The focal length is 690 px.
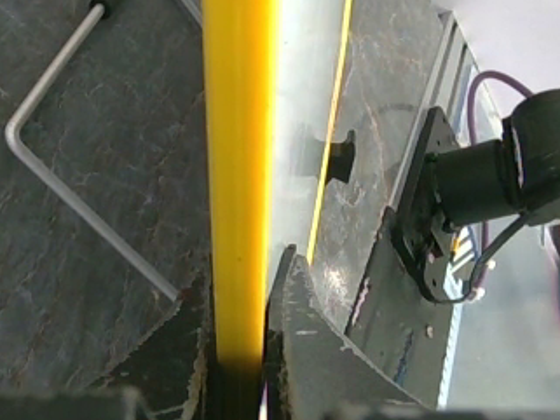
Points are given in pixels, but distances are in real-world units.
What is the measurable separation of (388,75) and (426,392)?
0.843 ft

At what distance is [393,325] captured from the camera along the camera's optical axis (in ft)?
1.527

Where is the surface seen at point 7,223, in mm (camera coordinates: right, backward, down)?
(-94, -232, 5)

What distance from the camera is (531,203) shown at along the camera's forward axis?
52.7cm

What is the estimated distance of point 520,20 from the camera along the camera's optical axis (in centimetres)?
77.0

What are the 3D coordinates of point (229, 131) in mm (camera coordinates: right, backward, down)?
(-5, -69, -8)

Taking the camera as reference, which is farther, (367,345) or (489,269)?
(489,269)

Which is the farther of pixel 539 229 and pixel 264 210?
pixel 539 229

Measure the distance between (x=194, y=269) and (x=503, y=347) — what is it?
43.4 cm

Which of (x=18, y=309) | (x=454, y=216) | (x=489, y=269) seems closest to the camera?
(x=18, y=309)

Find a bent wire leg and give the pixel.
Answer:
(53, 178)

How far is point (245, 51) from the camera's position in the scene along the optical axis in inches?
2.41

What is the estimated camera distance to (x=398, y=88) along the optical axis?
0.588 metres

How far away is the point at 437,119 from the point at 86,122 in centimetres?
41.5

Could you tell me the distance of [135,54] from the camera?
30.8 cm

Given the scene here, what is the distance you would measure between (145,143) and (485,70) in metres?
0.614

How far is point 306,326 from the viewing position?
0.104 m

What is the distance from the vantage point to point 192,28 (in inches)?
13.85
